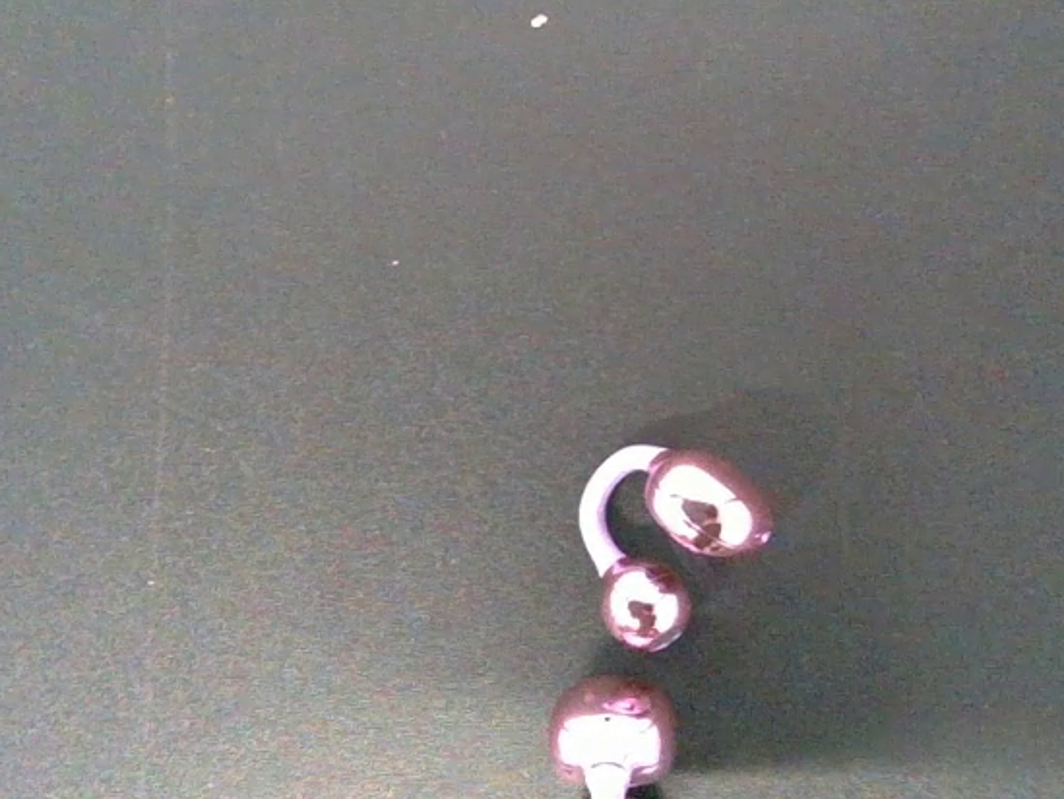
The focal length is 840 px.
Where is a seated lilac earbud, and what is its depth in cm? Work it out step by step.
Pixel: (611, 716)
Edges: (575, 782), (675, 735)
Span in pixels = √((675 − 575)² + (782 − 735)²) = 110 px
Physical span ≈ 1.5 cm
Distance from the camera = focal length × physical span ÷ span in pixels = 840 × 1.5 ÷ 110 = 11.5 cm
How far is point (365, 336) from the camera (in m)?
0.141
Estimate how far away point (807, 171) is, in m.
0.135
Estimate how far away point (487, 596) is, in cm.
13.3
